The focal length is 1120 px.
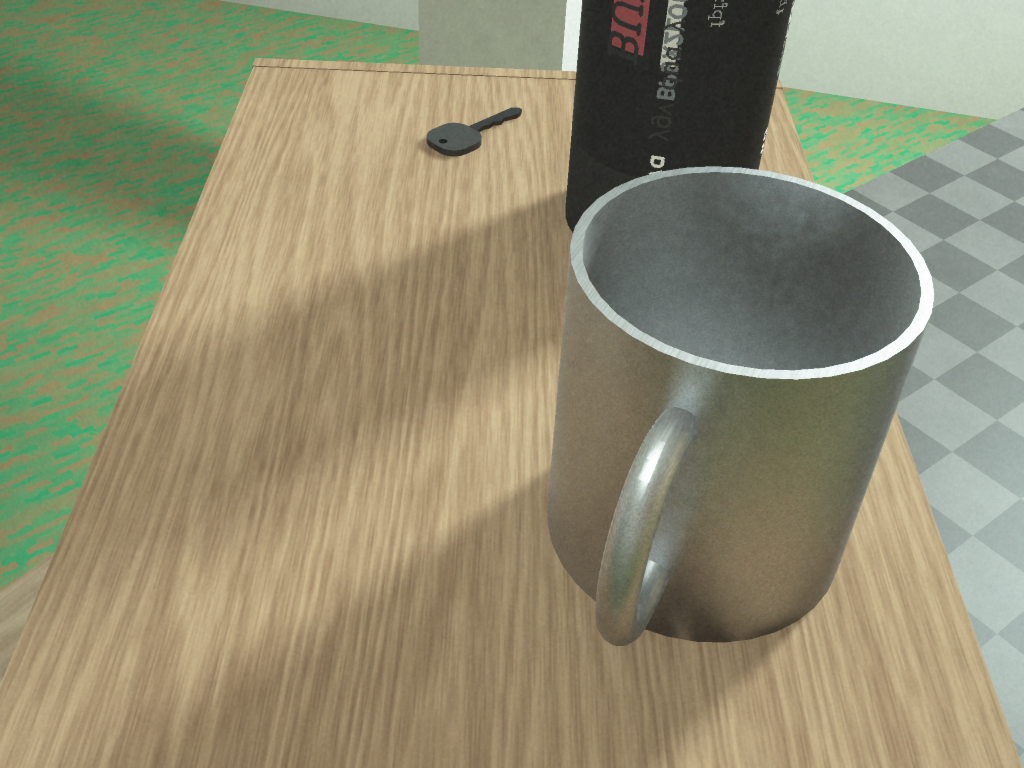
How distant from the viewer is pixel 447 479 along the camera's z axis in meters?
0.354

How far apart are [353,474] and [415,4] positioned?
9.845 feet

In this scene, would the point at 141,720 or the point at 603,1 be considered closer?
the point at 141,720

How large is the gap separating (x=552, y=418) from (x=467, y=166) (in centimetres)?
16.4

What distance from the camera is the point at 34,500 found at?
181.9 centimetres

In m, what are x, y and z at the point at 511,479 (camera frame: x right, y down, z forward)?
(0.000, 0.030, 0.355)

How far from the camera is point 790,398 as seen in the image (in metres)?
0.250

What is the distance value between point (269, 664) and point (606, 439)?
0.110 metres

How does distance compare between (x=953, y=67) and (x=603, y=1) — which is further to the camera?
(x=953, y=67)

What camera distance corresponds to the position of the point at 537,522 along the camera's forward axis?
1.122 ft

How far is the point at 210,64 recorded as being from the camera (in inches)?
117.53

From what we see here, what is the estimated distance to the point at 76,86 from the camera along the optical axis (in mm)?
2866

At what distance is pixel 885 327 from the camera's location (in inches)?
11.79

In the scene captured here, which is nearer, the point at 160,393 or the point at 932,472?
the point at 160,393

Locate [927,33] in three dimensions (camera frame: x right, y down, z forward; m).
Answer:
(1.052, -0.887, 2.828)

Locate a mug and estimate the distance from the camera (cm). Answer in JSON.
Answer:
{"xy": [740, 426], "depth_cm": 25.6}

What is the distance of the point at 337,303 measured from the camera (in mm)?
419

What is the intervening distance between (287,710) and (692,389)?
5.32 inches
